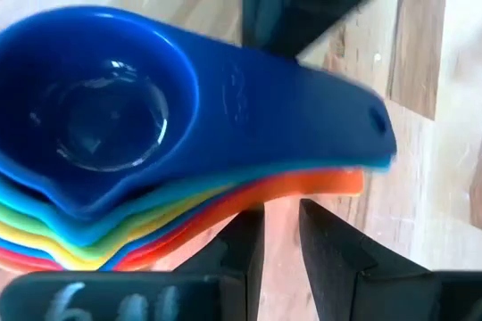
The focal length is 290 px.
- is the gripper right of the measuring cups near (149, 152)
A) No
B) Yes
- B
